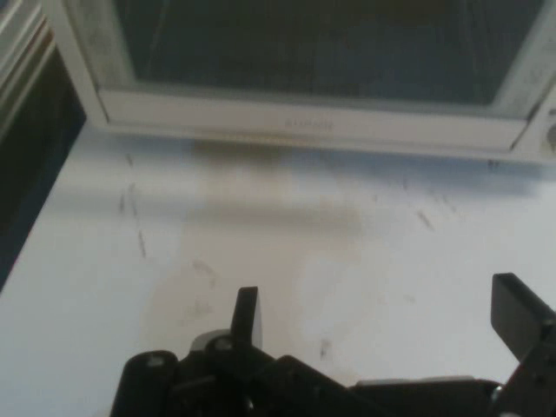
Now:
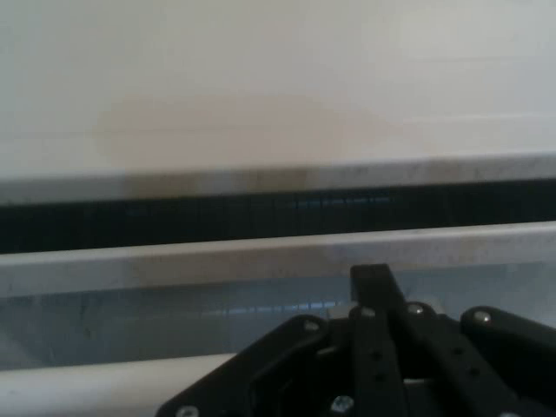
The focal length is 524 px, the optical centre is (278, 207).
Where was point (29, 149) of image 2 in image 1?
out of view
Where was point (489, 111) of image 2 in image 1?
out of view
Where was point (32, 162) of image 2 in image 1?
out of view
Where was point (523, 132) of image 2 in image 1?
out of view
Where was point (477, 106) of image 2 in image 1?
out of view
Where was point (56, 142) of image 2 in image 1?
out of view
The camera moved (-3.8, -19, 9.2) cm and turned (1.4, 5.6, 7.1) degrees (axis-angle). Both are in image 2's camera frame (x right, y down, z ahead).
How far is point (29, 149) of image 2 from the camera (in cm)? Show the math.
In image 1: out of view, so can't triangulate
Depth ≈ 19.4 cm
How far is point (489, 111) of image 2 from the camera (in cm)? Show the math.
In image 1: out of view, so can't triangulate
Depth ≈ 21.6 cm
